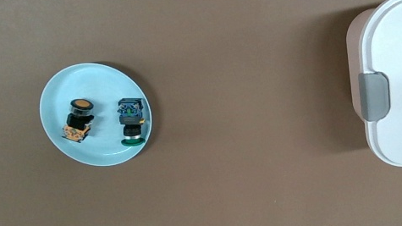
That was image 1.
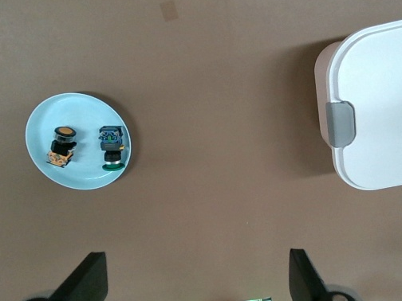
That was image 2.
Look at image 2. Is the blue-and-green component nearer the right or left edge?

left

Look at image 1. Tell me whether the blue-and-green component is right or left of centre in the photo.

left

